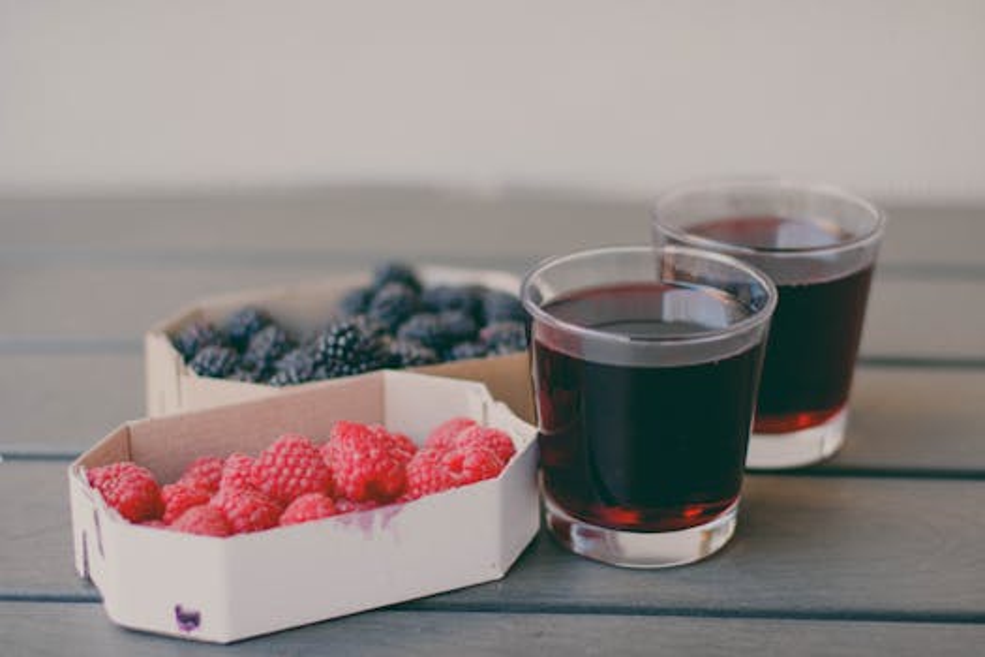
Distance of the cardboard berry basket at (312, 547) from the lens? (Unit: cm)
Close to 68.9cm.
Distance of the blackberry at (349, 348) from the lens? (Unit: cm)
Close to 79.6cm.
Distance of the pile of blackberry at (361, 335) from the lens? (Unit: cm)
Close to 79.8cm.
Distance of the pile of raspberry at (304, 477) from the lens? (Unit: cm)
Close to 71.1cm.
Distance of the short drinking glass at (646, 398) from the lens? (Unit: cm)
Close to 70.7cm.
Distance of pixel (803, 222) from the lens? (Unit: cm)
Close to 83.9cm.
